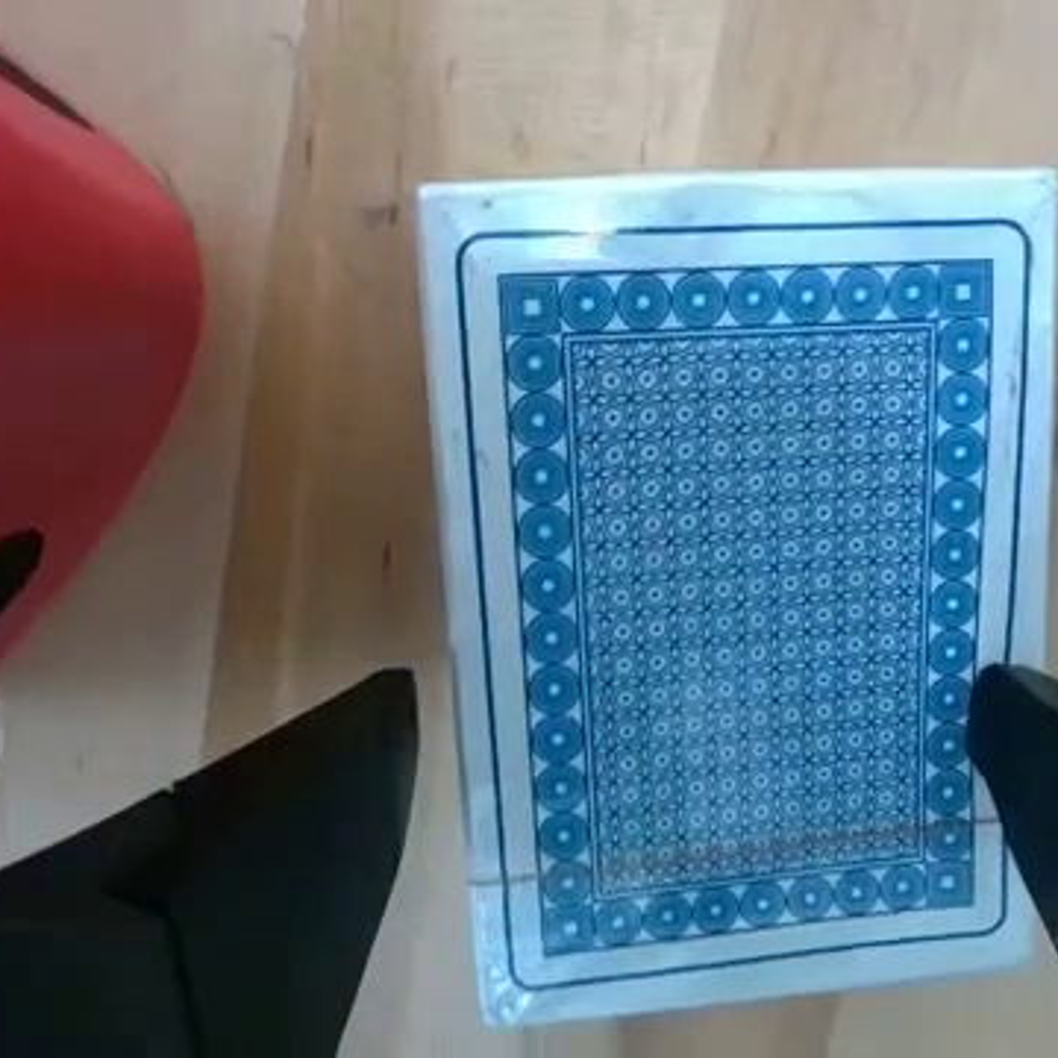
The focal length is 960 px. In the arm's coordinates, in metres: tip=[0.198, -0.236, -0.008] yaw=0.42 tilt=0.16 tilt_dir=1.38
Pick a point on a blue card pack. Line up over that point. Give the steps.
Blue card pack: pixel (739, 574)
Spot straight below the gripper: (713, 704)
Gap right in the image ≈ 0.001 m
Gap up in the image ≈ 0.018 m
Image right, in the arm's axes = (cos(yaw), sin(yaw)) = (cos(0.42), sin(0.42)) = (0.913, 0.408)
Image up, in the arm's axes = (-sin(yaw), cos(yaw)) = (-0.408, 0.913)
Move = gap right · image right + gap up · image up = 0.001 · (0.913, 0.408) + 0.018 · (-0.408, 0.913) = (-0.006, 0.017) m
Target = tip + move = (0.198, -0.236) + (-0.006, 0.017) = (0.192, -0.219) m
Length of the move = √((-0.006)² + 0.017²) = 0.018 m
Lined up to begin with (within 0.02 m)? 0.018 < 0.02, so yes
